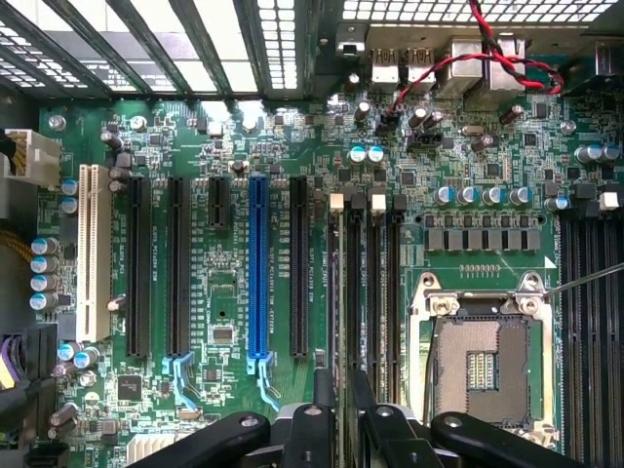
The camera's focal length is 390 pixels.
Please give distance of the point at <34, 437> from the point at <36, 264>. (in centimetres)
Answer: 8.3 cm
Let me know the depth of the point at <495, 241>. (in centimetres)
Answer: 19.9 cm
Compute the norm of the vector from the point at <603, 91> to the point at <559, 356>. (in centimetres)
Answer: 14.5 cm
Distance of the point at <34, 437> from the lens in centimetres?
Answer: 18.3 cm
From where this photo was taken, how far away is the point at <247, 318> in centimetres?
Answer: 19.9 cm
